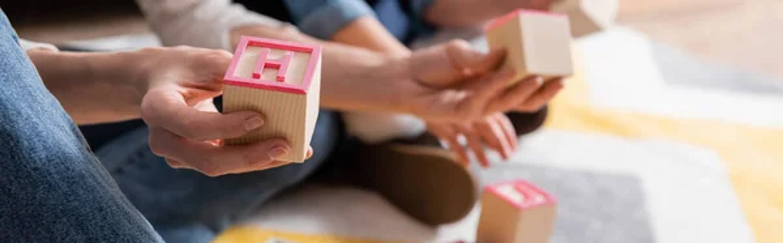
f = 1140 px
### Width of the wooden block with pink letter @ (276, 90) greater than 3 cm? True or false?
True.

